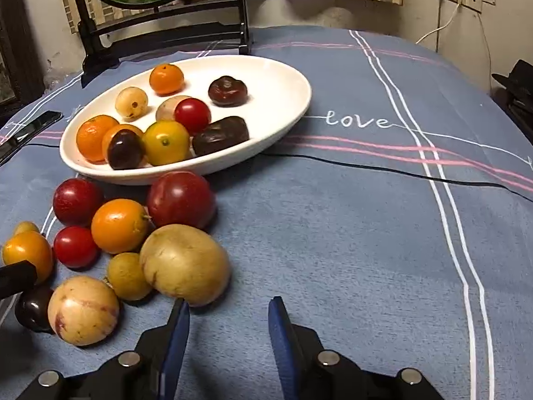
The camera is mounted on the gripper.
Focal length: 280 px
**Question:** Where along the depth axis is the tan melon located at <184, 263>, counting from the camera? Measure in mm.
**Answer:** 123 mm

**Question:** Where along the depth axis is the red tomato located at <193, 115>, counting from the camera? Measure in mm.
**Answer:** 208 mm

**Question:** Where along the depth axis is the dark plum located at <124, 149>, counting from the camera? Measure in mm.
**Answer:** 173 mm

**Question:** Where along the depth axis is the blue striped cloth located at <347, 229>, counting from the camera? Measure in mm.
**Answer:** 160 mm

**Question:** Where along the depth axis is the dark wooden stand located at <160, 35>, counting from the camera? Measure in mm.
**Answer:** 452 mm

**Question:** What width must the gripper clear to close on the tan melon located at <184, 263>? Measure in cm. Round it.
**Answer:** 5 cm

